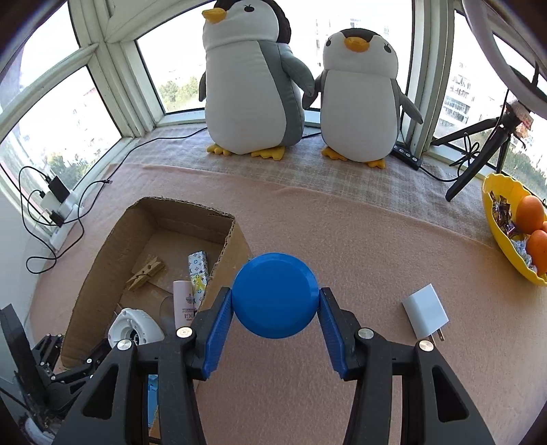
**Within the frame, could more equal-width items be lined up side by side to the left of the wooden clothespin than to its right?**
no

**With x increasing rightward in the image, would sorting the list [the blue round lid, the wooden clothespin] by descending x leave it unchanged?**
yes

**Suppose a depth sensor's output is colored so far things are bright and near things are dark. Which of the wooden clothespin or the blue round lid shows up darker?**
the blue round lid

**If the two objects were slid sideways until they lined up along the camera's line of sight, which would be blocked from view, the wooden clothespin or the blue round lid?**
the wooden clothespin

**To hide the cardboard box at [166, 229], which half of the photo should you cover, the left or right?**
left

